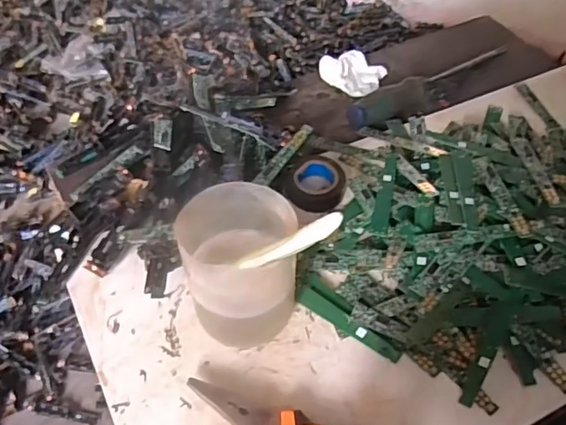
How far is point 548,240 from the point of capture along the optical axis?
0.421 meters

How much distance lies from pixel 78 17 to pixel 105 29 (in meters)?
0.081

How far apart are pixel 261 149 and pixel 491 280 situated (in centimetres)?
23.0

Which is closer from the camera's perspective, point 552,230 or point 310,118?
point 552,230

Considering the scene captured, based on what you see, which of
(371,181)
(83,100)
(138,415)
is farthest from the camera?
(83,100)

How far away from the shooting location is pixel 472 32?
0.667m

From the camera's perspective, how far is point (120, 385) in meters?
0.369

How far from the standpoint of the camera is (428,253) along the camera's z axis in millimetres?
423

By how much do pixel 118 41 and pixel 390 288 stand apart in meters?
1.059

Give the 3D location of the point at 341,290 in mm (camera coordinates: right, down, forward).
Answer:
(46, 63, 426)

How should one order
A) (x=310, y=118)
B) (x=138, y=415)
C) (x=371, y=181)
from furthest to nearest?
(x=310, y=118), (x=371, y=181), (x=138, y=415)

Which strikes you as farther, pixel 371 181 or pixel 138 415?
pixel 371 181

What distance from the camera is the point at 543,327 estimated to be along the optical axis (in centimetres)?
40.5

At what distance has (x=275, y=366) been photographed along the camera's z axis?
0.386m

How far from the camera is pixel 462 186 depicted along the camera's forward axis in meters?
0.451

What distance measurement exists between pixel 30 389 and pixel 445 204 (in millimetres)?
682

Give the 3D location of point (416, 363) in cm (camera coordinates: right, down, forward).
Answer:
(9.8, 11.1, 38.8)

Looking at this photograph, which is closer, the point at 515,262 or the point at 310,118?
the point at 515,262

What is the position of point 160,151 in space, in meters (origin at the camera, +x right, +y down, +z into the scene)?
(-0.104, -0.051, 0.473)

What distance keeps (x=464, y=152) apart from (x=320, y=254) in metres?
0.159

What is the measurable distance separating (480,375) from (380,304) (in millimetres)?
88

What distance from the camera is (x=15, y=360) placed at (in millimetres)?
810

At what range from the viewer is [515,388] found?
0.379m
